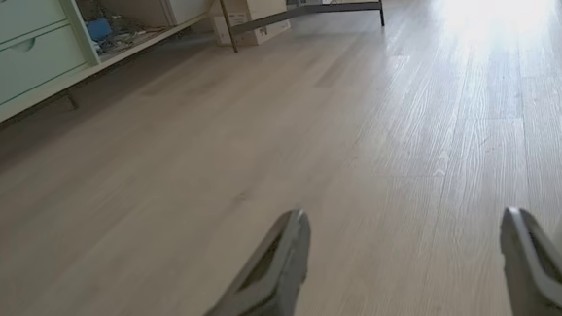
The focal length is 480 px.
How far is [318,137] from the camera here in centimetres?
141.0

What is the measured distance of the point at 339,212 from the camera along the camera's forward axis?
3.427 ft

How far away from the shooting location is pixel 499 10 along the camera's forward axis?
2.21m

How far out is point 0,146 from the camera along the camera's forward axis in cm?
197.7

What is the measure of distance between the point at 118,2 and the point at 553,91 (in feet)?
6.42

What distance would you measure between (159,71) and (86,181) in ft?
3.39

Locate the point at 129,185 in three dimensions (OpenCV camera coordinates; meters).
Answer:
(-0.393, 0.073, 1.433)

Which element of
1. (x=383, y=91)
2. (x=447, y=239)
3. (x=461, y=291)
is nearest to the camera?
(x=461, y=291)

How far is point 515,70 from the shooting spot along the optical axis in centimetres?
151.1

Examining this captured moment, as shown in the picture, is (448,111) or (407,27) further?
(407,27)

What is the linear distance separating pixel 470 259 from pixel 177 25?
1.92m

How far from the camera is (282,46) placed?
2.40 meters

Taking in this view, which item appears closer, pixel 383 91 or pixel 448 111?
pixel 448 111

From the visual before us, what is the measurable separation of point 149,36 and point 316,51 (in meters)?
0.72

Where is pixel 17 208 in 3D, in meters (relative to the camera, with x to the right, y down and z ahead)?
(-0.680, 0.133, 1.473)

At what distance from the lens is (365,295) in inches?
31.96

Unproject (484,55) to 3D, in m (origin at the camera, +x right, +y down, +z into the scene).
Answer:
(0.762, -0.388, 1.702)

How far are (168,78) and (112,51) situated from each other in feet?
0.91

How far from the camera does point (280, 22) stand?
2704 millimetres

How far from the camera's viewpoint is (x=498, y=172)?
1017 millimetres

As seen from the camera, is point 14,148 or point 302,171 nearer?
point 302,171

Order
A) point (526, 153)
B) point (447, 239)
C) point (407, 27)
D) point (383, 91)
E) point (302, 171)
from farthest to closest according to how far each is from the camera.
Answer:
1. point (407, 27)
2. point (383, 91)
3. point (302, 171)
4. point (526, 153)
5. point (447, 239)

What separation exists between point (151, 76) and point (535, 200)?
1919 mm
